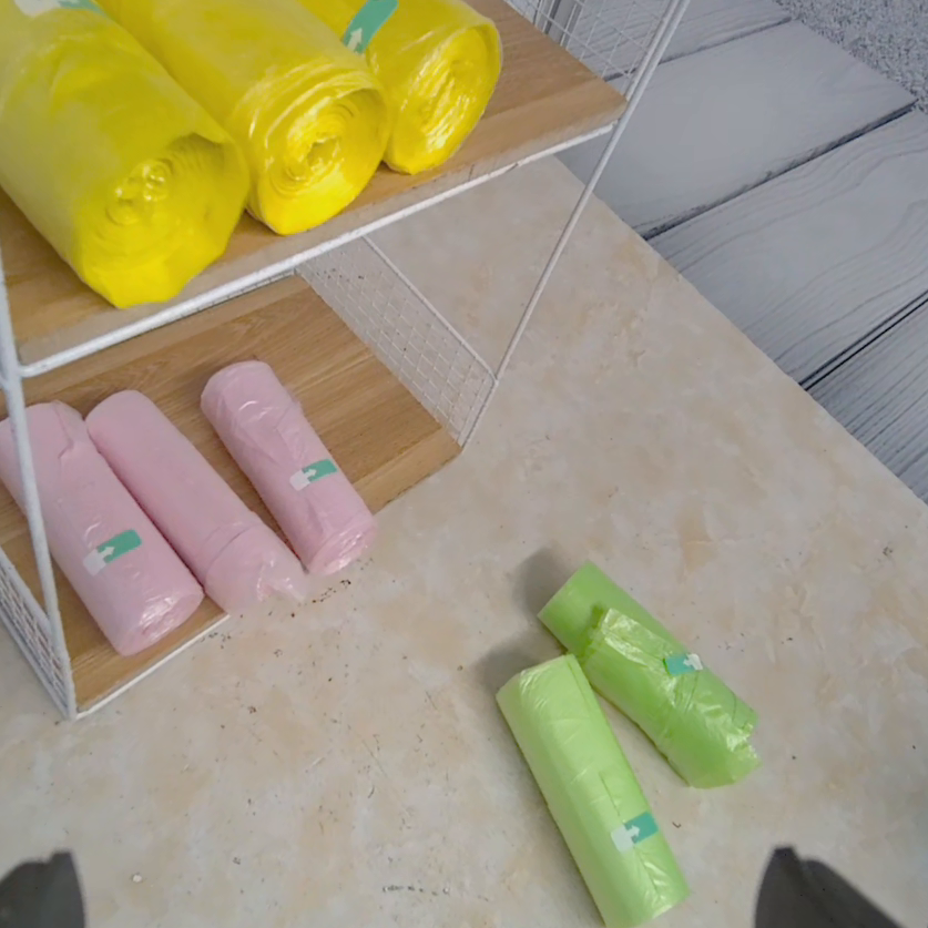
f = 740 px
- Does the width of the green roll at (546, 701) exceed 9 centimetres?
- No.
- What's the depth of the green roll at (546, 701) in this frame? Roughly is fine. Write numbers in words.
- Forty-one centimetres.
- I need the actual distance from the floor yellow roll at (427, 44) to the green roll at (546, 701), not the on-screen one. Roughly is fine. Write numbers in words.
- Thirty-one centimetres.
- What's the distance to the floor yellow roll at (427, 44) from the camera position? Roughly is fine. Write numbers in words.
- Twenty-four centimetres.
